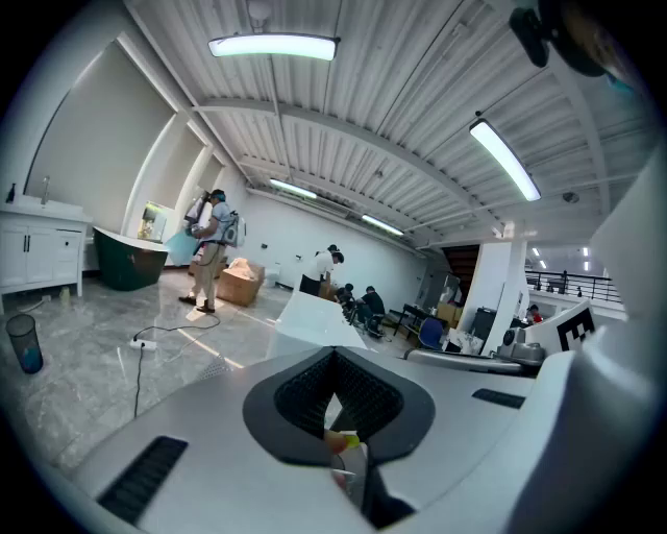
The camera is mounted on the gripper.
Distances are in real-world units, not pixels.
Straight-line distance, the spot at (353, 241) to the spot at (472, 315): 3.72 m.
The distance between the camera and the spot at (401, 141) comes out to 1.60 m.
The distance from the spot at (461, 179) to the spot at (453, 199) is 0.54 m.
